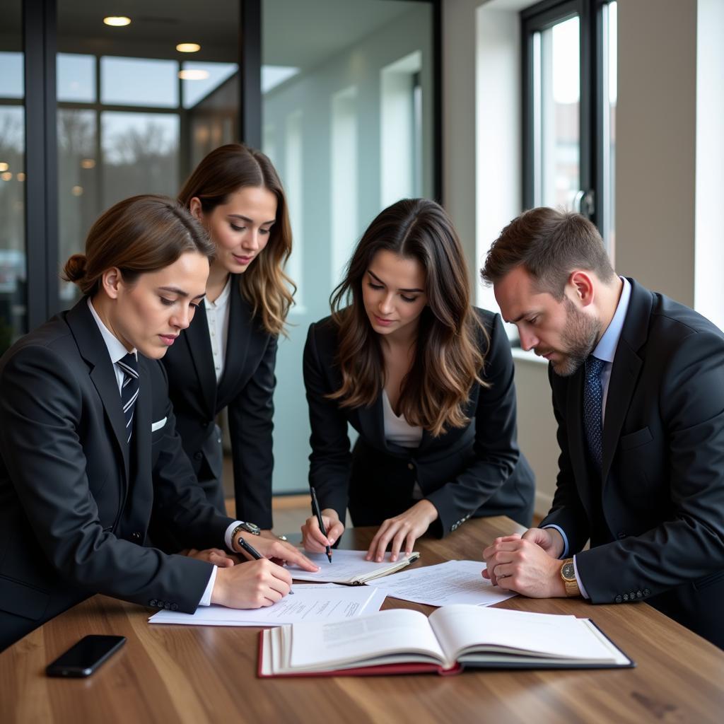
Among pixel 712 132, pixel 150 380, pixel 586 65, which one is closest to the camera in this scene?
pixel 150 380

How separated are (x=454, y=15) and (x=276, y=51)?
1.08m

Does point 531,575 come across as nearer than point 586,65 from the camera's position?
Yes

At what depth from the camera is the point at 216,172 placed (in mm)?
2596

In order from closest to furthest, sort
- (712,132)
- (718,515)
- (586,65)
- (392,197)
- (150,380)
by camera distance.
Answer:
(718,515) < (150,380) < (712,132) < (586,65) < (392,197)

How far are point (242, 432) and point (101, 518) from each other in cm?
102

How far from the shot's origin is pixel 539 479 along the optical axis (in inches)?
197

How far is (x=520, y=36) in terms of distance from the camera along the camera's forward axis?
5.30 meters

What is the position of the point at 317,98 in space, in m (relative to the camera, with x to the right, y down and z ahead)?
(-0.25, -1.49, 5.29)

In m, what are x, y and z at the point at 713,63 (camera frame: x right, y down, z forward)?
(1.32, -1.12, 3.51)

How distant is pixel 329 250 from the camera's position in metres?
5.43

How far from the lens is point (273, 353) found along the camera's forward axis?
9.36ft

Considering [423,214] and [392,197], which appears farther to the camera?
[392,197]

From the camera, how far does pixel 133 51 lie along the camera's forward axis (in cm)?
500

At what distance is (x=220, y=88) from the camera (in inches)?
204

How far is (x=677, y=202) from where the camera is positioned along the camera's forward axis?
3.65 m

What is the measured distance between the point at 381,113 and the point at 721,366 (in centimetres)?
402

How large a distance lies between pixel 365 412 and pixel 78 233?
3183 millimetres

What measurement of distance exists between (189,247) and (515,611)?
36.3 inches

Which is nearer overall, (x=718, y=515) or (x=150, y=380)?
(x=718, y=515)

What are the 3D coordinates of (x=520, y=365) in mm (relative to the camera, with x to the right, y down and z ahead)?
(877, 21, 5176)

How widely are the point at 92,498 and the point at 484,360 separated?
3.58ft

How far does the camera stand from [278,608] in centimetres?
169
